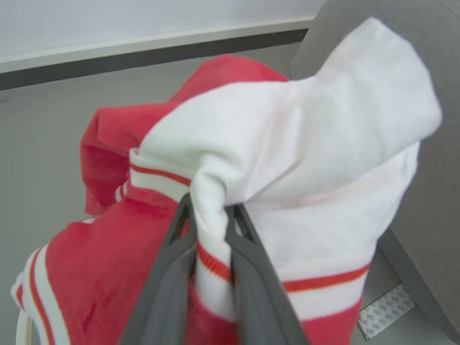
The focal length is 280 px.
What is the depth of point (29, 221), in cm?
43.1
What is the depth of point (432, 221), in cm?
34.6
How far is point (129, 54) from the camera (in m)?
0.60
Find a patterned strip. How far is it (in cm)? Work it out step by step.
Location: (385, 310)
Endpoints: (376, 300), (392, 323)
Size in the image = √((392 - 376)² + (323 - 300)²) = 28 px
Physical size ≈ 4.4 cm
Depth = focal length × physical size / size in the image = 280 × 4.4 / 28 = 44.0 cm
